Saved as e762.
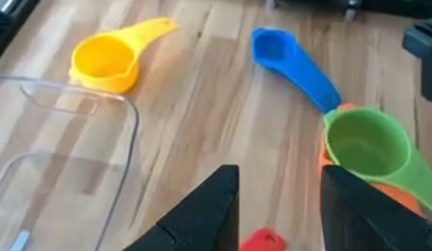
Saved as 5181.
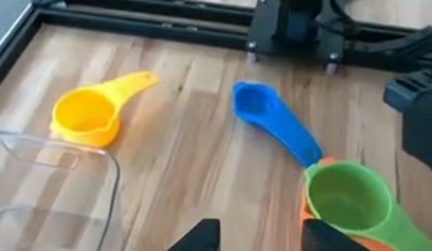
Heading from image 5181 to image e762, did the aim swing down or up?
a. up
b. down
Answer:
b. down
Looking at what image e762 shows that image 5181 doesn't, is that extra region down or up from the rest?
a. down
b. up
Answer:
a. down
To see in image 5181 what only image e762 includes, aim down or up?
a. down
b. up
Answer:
a. down
